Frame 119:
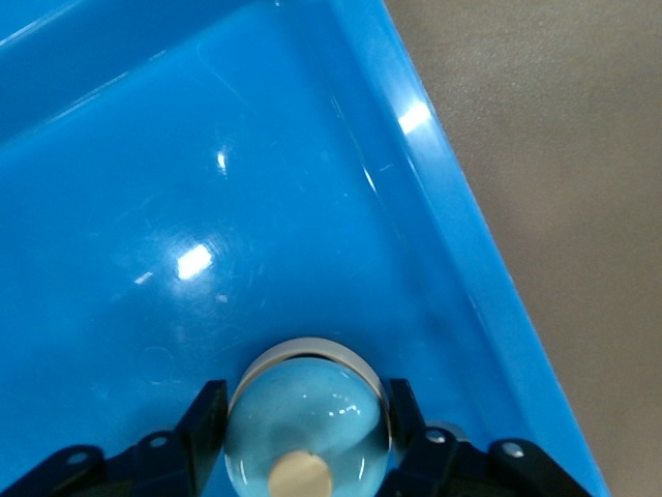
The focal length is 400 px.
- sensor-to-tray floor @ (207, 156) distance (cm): 15.4
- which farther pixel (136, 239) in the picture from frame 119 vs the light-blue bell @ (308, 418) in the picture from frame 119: pixel (136, 239) in the picture from frame 119
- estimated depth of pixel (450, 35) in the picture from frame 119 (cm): 14.8
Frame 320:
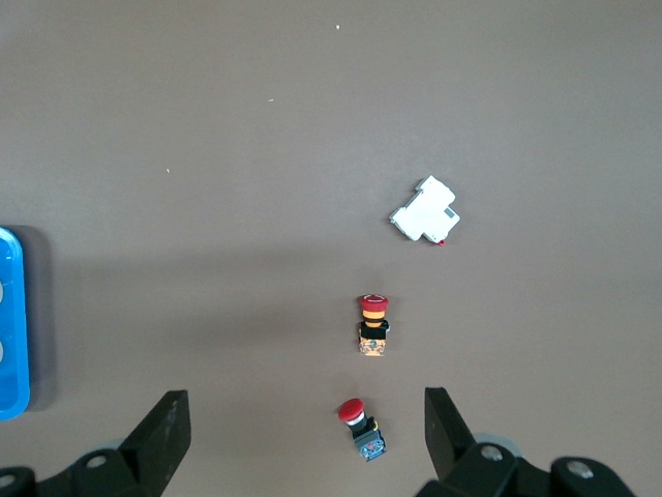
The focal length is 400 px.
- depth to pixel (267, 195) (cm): 54.0
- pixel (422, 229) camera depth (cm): 51.1
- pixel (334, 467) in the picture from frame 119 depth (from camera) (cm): 12.2
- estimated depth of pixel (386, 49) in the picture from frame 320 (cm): 52.2
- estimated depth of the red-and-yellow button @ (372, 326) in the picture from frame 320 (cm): 53.4
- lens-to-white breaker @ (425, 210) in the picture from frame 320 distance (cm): 50.9
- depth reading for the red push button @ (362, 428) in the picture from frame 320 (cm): 55.1
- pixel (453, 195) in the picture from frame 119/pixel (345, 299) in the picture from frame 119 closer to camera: pixel (453, 195) in the picture from frame 119
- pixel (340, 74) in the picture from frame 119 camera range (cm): 14.0
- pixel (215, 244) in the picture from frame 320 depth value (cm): 54.7
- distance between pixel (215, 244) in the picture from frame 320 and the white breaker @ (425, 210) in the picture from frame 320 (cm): 28.4
